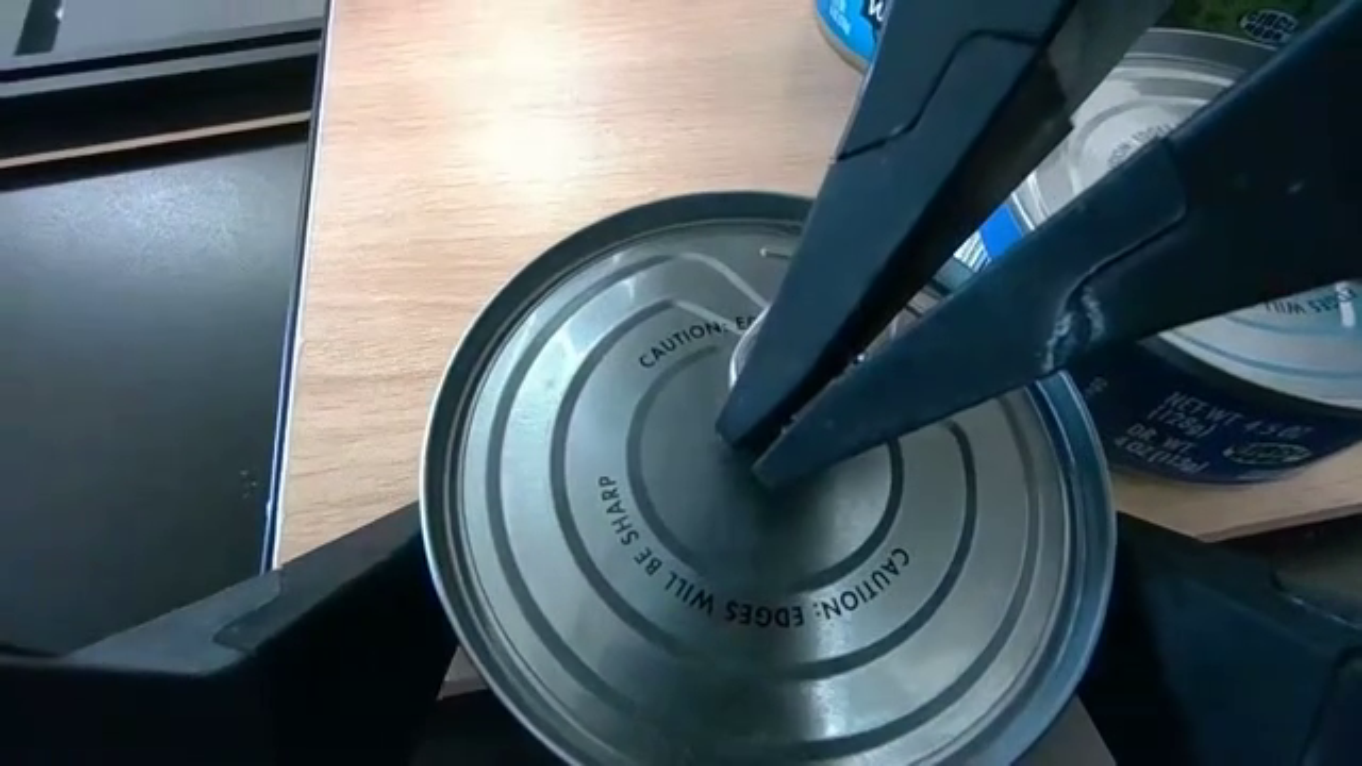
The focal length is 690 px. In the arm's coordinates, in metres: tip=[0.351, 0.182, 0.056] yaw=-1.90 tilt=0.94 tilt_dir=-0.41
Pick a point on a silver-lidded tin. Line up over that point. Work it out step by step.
Silver-lidded tin: at (767, 535)
Spot straight below the gripper: (750, 509)
Offset right in the picture ≈ -0.003 m
Offset up in the picture ≈ -0.014 m
Picture right, in the arm's axes = (cos(yaw), sin(yaw)) = (cos(-1.90), sin(-1.90)) = (-0.323, -0.946)
Picture up, in the arm's axes = (-sin(yaw), cos(yaw)) = (0.946, -0.323)
Move = offset right × picture right + offset up × picture up = -0.003 × (-0.323, -0.946) + (-0.014) × (0.946, -0.323) = (-0.012, 0.007) m
Goal = tip + move = (0.351, 0.182) + (-0.012, 0.007) = (0.339, 0.189) m
Length of the move = √((-0.012)² + 0.007²) = 0.014 m
Lined up already (within 0.02 m)? 0.014 < 0.02, so yes
